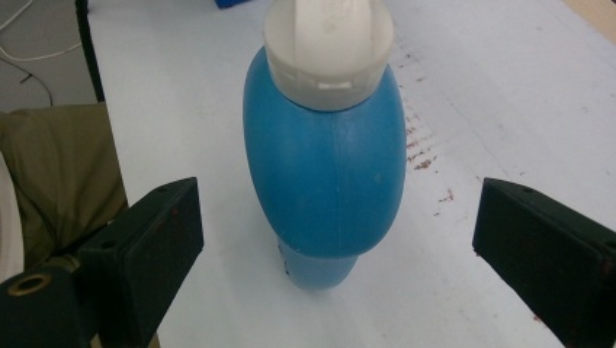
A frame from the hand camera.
pixel column 263, row 284 z distance from camera = 23.0 centimetres
line length the bottle at column 327, row 167 to pixel column 401, row 300 = 17.9 centimetres
the bottle at column 327, row 167 camera distance = 8.7 centimetres
